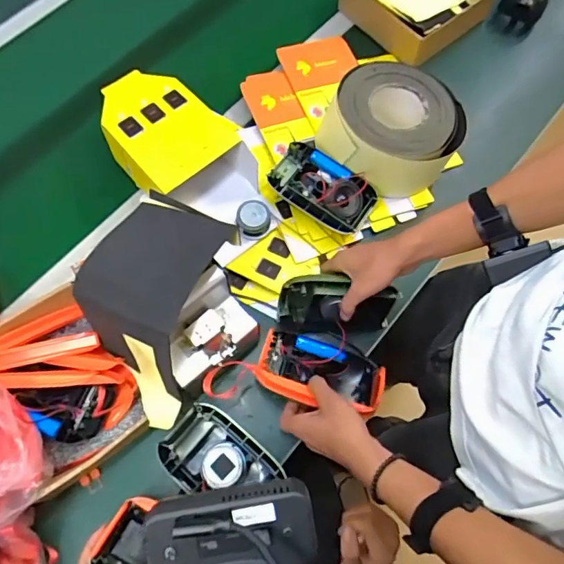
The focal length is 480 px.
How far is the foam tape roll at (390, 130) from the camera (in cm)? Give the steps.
Edges: (338, 86), (445, 166)
Actual span ≈ 20.4 cm
Apparent span = sqrt((445 - 338)^2 + (166 - 86)^2) = 134 px
Depth = focal length * actual span / apparent span = 480 * 20.4 / 134 = 73.1 cm
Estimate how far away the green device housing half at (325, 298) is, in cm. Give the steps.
Edges: (278, 299), (396, 301)
Actual span ≈ 16.0 cm
Apparent span = sqrt((396 - 278)^2 + (301 - 299)^2) = 118 px
Depth = focal length * actual span / apparent span = 480 * 16.0 / 118 = 65.1 cm
